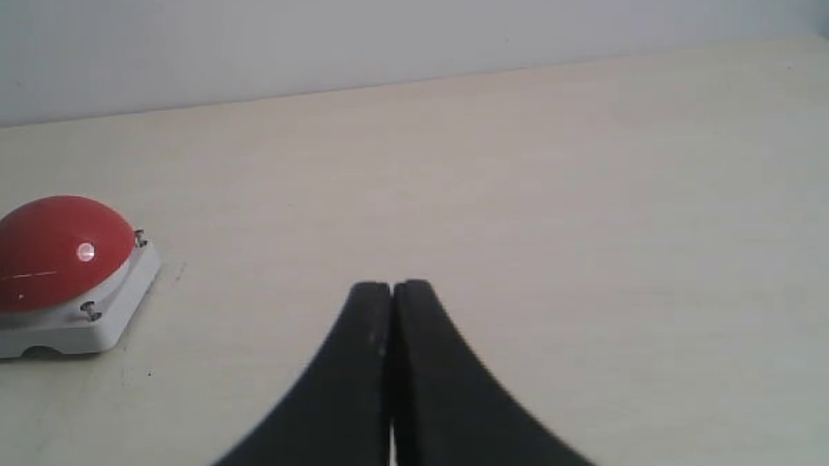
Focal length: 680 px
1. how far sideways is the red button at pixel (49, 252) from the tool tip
left: 0.188 m
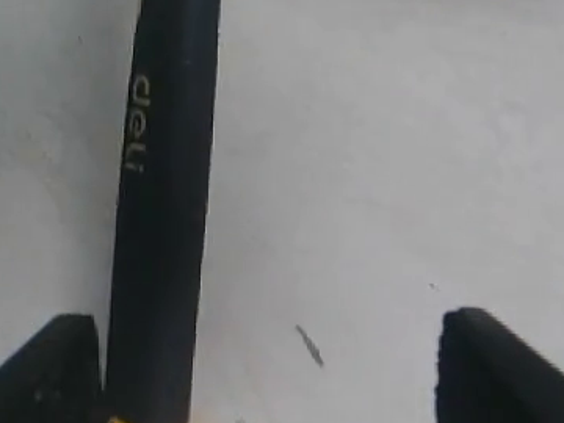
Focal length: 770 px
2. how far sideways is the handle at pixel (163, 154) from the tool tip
left: 0.028 m
